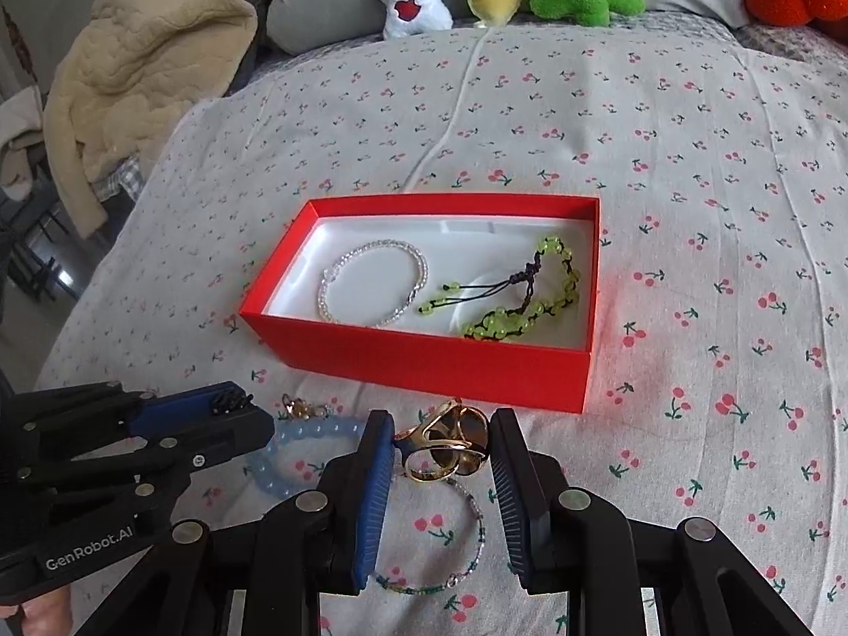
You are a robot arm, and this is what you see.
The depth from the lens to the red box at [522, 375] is 173 millimeters.
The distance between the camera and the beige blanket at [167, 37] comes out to 616 millimeters.
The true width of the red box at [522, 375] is 107 millimeters.
